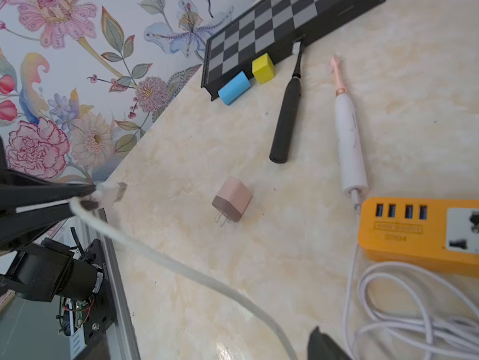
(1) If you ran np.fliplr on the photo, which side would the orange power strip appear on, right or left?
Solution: Left
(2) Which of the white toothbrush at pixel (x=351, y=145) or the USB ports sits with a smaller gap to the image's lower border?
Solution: The USB ports
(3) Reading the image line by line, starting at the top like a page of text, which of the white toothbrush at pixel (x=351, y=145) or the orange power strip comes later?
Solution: The orange power strip
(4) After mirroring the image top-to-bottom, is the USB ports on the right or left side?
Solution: Right
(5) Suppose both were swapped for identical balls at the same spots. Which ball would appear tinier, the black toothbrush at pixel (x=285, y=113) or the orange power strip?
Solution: The black toothbrush
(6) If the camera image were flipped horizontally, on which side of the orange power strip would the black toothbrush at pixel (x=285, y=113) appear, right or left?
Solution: Right
